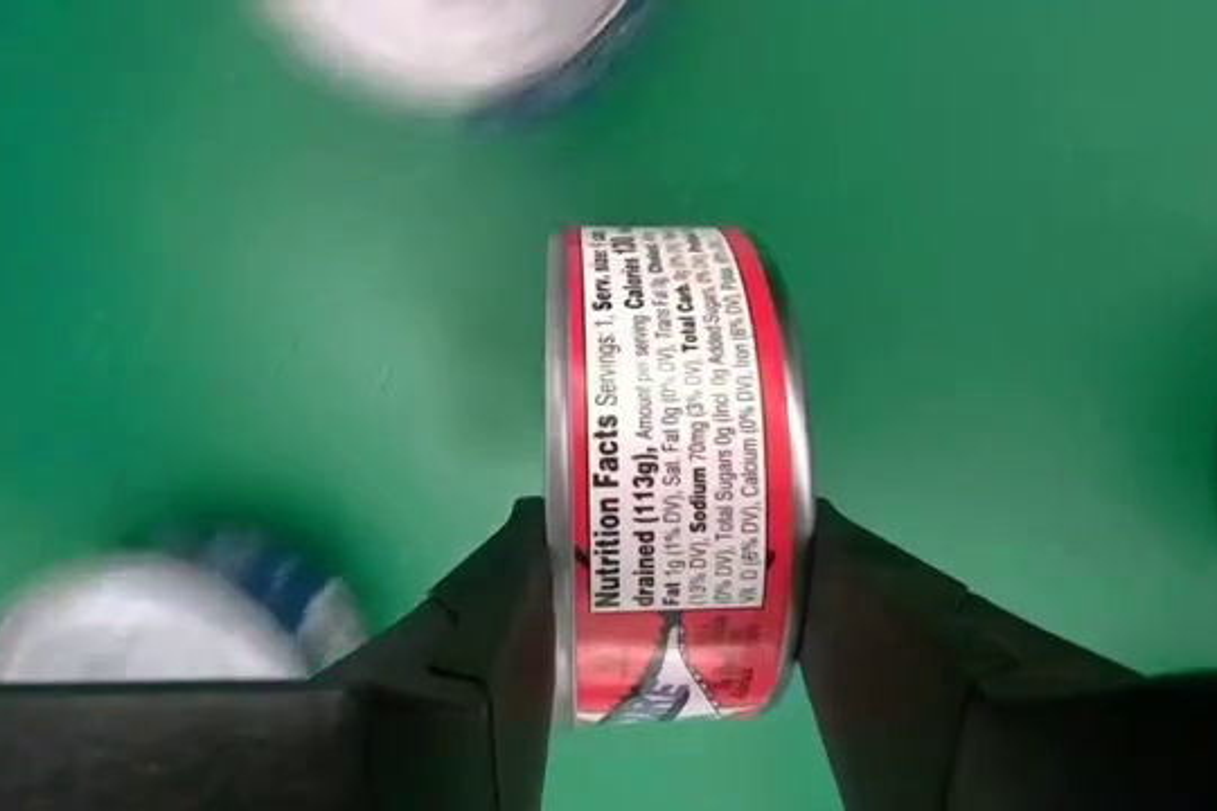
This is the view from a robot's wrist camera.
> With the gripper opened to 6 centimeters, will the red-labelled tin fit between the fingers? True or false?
True
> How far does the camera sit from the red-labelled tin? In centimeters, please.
8.8 centimeters
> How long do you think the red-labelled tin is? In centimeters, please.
6.9 centimeters
